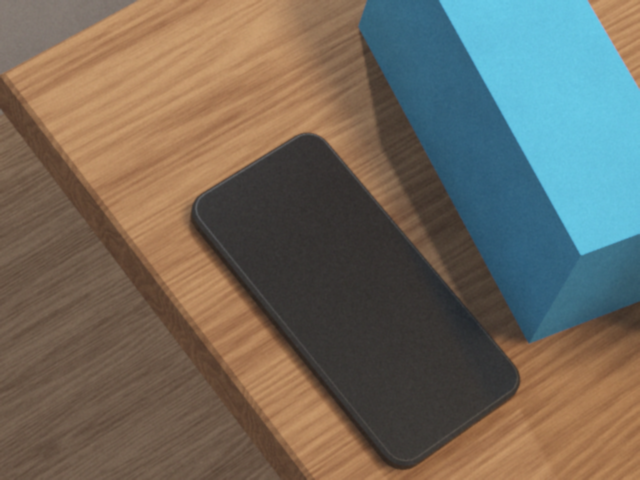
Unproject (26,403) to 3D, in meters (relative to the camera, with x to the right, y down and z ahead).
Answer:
(-0.226, 0.126, 1.768)

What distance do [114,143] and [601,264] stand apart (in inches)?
8.68

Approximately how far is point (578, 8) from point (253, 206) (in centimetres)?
16.2

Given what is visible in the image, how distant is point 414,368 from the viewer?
3.164 ft

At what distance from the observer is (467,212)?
1.00 m

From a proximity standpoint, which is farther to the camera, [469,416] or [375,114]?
[375,114]

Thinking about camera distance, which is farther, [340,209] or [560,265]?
[340,209]

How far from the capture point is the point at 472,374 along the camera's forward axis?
3.174 ft

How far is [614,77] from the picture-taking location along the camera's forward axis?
0.95 meters

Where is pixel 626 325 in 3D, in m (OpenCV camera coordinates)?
(0.134, 0.037, 1.000)

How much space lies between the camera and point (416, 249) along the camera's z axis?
39.01 inches

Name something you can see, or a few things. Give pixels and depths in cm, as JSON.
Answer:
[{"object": "phone", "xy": [355, 300], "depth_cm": 97.4}]

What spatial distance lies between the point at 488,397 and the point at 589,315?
0.206 ft

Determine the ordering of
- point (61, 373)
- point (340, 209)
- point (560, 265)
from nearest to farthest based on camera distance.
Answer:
1. point (560, 265)
2. point (340, 209)
3. point (61, 373)

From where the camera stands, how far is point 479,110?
956 millimetres

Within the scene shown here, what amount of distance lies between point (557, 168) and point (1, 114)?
1.02 metres

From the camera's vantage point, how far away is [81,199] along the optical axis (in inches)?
39.41

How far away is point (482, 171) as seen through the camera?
3.193 feet
